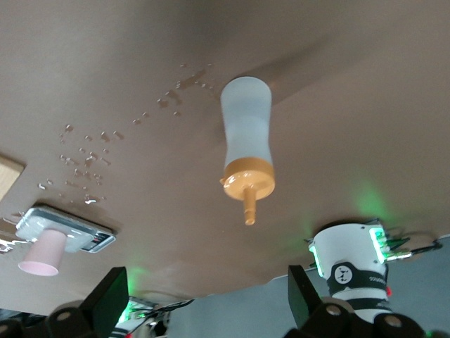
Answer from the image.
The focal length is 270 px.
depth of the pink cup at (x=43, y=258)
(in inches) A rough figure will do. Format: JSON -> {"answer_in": 23}
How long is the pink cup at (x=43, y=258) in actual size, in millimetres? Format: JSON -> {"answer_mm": 99}
